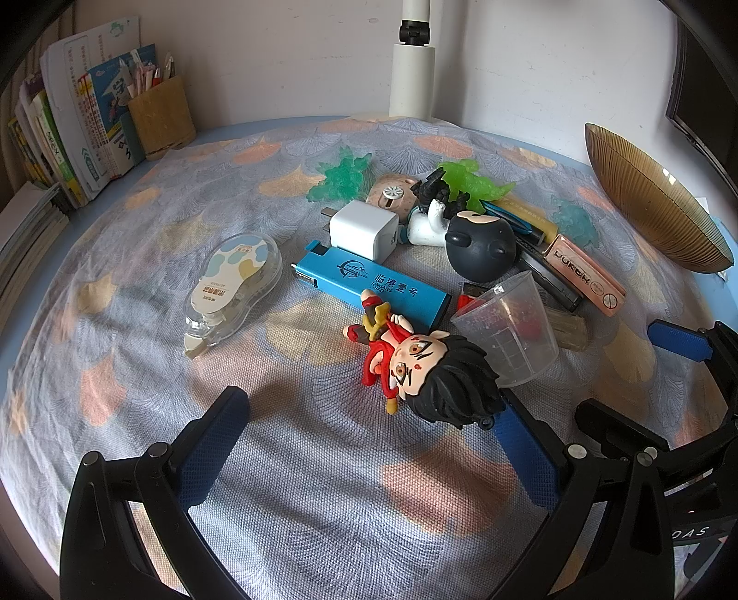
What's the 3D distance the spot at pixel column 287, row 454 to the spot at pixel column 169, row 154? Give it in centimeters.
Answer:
About 43 centimeters, straight-line.
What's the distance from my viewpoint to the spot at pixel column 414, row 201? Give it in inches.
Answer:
Depth: 7 inches.
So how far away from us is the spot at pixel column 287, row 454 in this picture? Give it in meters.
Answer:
It's roughly 0.10 meters from the lens.
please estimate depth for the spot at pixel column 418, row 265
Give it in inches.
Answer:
Looks like 6 inches.
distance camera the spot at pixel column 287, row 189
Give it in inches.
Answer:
Around 8 inches.
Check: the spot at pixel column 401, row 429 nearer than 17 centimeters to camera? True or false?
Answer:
True
